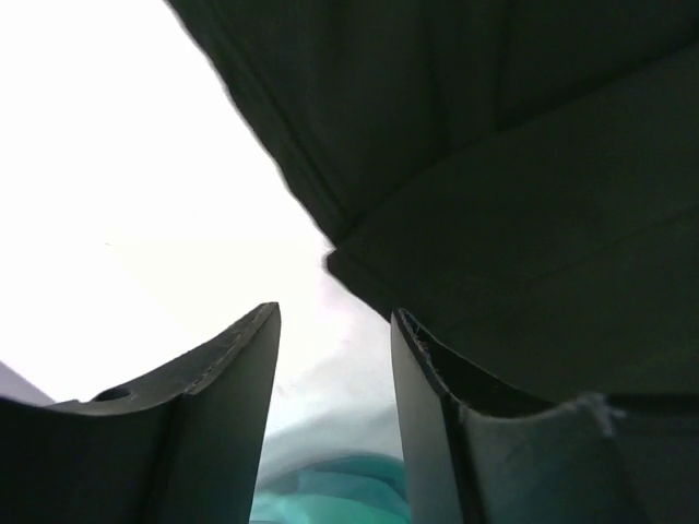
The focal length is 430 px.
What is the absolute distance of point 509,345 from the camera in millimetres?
200

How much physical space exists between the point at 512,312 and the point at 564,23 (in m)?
0.11

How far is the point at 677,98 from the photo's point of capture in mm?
132

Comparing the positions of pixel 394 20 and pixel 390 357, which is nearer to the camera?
pixel 394 20

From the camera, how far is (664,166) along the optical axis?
0.466ft

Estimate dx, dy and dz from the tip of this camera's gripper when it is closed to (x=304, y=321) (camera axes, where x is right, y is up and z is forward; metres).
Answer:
(-0.018, -0.012, 0.077)

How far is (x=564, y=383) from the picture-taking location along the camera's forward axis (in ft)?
0.66

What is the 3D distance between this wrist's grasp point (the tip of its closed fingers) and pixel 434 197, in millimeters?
64

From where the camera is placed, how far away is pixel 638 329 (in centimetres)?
17.7

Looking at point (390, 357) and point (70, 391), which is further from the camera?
point (70, 391)

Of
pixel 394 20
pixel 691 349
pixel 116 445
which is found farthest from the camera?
pixel 691 349

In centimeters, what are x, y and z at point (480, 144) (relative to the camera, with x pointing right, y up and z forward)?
(4.9, 4.5, 15.8)

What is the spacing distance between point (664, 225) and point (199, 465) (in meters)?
0.17

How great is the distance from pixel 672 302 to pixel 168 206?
227 millimetres

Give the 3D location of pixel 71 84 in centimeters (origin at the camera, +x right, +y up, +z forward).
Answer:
(-12.9, 8.5, 19.8)

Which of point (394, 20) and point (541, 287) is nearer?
point (394, 20)

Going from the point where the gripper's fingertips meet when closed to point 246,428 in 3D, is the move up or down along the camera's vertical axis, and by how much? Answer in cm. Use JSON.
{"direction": "down", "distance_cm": 2.4}

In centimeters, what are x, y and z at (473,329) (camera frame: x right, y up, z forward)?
(5.8, -2.8, 19.6)

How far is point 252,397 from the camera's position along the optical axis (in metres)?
0.11

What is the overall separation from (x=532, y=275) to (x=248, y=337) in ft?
0.40

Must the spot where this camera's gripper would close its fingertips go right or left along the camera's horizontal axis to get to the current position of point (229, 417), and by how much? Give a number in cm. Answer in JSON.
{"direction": "left", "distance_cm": 2.1}

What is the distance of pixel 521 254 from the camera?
0.561ft

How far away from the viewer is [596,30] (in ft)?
0.43

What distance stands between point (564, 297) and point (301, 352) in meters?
0.14

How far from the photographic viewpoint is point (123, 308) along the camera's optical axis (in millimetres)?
266

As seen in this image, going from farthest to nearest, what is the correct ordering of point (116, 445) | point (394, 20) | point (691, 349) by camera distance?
1. point (691, 349)
2. point (394, 20)
3. point (116, 445)

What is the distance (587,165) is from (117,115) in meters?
0.20
